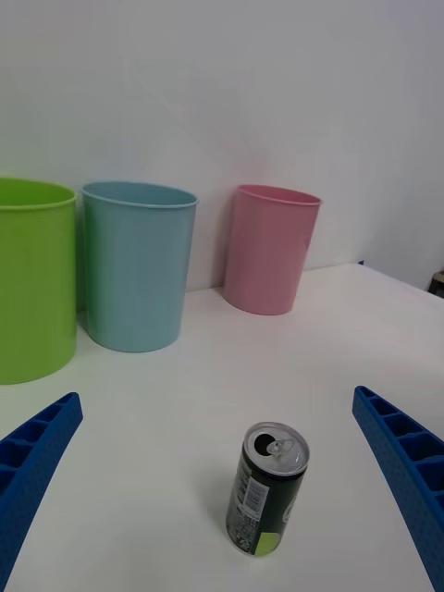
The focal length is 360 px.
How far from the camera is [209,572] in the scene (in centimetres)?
28.9

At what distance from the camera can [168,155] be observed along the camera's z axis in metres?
0.61

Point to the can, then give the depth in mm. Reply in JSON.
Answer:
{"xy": [266, 487], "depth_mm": 269}

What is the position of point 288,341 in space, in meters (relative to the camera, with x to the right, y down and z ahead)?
(0.118, 0.077, 0.636)

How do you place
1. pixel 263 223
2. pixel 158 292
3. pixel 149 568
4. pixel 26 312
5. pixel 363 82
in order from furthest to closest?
pixel 363 82 > pixel 263 223 > pixel 158 292 > pixel 26 312 > pixel 149 568

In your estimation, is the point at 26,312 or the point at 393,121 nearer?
the point at 26,312

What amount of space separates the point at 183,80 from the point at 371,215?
2.221 feet

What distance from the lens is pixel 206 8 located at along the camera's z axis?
0.54 metres

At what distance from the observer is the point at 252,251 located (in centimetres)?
67.1

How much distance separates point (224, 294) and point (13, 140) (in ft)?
1.47

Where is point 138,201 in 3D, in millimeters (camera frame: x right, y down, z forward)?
(-134, -157, 589)

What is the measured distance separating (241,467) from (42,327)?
29.8 cm

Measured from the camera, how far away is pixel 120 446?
0.39m

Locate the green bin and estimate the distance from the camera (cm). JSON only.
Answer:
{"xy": [32, 277], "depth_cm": 40.8}

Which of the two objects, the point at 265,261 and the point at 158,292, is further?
the point at 265,261

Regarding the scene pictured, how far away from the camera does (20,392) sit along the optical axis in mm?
445

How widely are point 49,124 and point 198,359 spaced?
0.39 meters

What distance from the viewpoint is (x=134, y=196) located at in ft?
1.92

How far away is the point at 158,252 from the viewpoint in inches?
19.18
